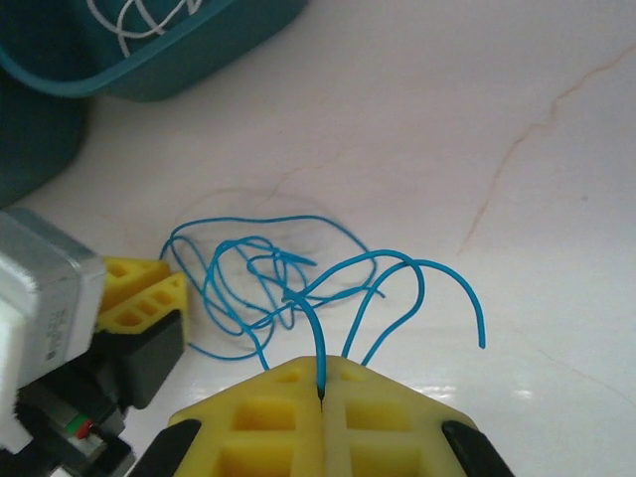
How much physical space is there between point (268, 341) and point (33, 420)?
4.62 inches

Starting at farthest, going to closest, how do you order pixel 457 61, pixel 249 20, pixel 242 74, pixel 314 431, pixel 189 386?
pixel 189 386
pixel 242 74
pixel 457 61
pixel 249 20
pixel 314 431

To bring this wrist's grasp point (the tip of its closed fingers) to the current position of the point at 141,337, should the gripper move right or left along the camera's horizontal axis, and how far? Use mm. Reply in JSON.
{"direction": "left", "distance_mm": 78}

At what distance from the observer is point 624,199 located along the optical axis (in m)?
0.186

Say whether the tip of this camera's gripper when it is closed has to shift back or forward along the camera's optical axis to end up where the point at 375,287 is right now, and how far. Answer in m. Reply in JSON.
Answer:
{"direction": "forward", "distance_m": 0.119}

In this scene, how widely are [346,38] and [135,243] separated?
17.2cm

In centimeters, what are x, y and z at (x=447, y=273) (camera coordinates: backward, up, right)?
(-20.5, -1.9, 6.9)

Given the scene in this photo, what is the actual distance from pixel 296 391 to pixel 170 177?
0.190 m

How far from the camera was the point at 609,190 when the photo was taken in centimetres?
18.7

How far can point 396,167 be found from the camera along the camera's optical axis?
20.6cm

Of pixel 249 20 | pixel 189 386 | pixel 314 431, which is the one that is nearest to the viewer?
pixel 314 431

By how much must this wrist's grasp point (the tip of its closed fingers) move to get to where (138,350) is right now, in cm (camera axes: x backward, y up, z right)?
(-7.2, -1.4, -7.7)

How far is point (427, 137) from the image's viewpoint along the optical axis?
20.1 centimetres

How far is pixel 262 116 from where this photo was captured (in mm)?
217

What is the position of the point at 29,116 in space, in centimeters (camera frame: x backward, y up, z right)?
(-19.0, 6.0, -14.1)

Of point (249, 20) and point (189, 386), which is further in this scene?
point (189, 386)

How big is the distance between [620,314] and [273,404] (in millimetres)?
198

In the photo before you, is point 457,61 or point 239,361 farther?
point 239,361

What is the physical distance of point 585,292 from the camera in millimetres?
193

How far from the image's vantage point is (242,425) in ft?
0.230

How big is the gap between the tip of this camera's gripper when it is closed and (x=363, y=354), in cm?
13.1

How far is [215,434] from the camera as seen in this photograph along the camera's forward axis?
6.0 cm

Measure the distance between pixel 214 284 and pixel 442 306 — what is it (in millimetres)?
131

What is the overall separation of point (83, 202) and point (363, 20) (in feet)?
0.652

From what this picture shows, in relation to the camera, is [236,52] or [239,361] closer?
[236,52]

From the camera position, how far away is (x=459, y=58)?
0.194 metres

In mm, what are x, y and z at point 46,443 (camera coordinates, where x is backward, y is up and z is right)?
(-137, -73, -95)
